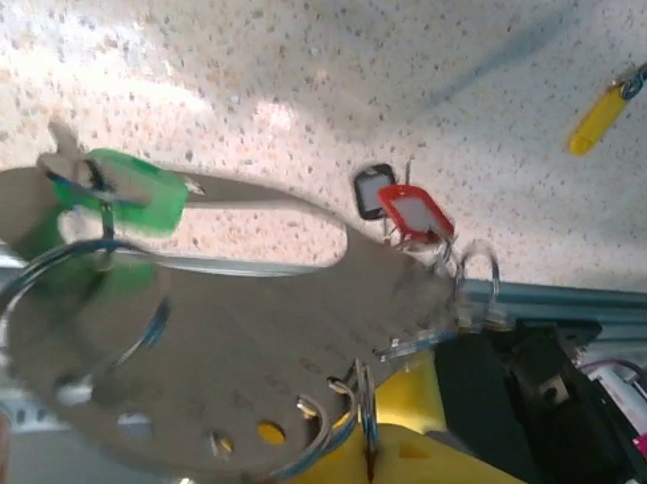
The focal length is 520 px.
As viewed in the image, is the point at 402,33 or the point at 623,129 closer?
the point at 402,33

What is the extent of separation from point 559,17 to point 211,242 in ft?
0.714

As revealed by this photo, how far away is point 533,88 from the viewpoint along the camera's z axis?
11.16 inches

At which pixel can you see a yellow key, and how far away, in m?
(601, 119), 0.312 m

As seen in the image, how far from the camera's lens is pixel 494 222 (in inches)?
13.98

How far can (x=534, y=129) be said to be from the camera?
0.305 meters

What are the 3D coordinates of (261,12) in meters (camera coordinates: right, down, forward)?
(-0.025, -0.093, 0.216)

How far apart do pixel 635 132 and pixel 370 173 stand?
0.193 meters

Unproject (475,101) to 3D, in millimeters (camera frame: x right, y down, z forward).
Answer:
(83, -76, 279)

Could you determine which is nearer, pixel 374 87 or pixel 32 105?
pixel 32 105

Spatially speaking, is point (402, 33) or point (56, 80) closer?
point (56, 80)

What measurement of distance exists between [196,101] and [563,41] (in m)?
0.192

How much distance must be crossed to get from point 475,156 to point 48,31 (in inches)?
8.72

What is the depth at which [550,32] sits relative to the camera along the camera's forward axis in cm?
26.2

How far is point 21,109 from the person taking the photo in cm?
21.5

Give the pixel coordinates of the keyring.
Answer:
[230, 341]

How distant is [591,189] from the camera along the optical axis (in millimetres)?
363

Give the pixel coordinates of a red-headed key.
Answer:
[416, 213]

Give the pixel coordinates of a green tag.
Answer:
(137, 194)

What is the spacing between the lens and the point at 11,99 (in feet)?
0.694

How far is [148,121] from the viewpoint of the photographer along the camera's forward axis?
23.4 cm
